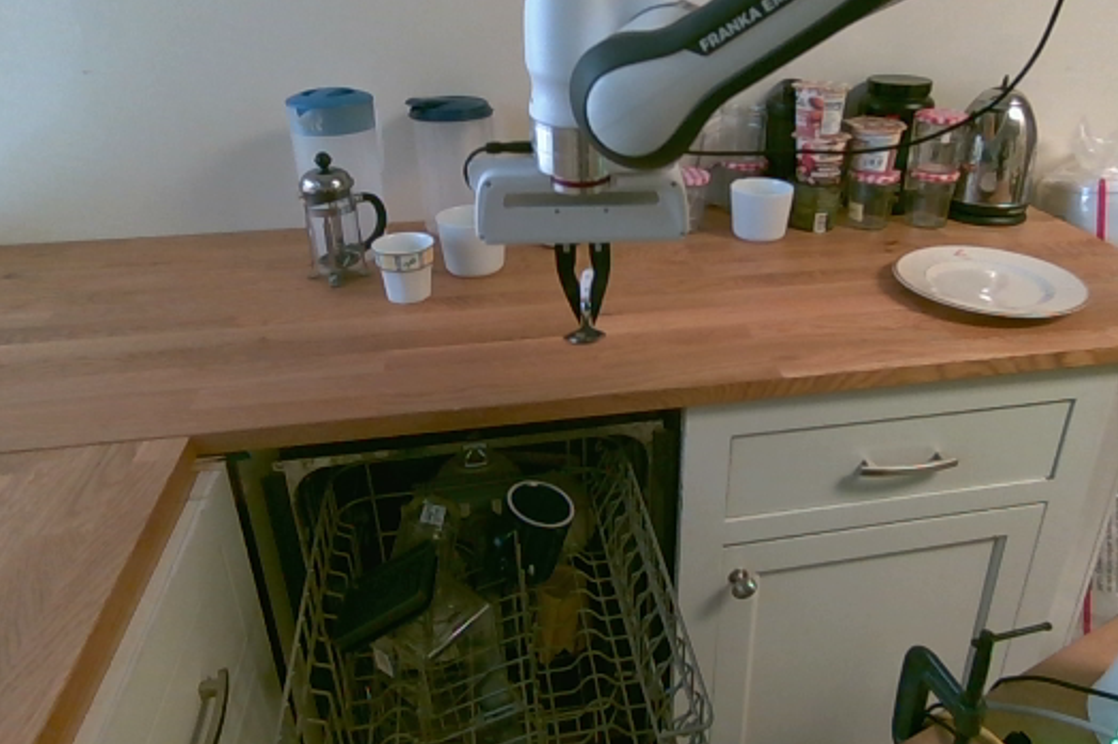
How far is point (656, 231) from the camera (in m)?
0.798
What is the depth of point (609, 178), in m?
0.769
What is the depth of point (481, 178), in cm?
76.9
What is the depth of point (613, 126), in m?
0.601
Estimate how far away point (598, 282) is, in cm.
83.8
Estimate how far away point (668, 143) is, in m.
0.604
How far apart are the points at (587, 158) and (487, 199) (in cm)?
10.8
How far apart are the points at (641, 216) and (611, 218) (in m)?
0.028
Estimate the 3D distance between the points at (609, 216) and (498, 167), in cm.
11.0
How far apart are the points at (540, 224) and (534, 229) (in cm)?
0.8
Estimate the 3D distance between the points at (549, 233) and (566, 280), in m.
0.058
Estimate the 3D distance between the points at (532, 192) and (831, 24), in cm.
32.3
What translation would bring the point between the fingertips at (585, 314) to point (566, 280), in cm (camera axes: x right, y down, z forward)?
-1.8, -3.3, -3.6
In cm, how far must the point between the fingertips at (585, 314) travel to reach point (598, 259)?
7.4
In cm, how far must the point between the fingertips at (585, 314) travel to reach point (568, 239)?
9.8
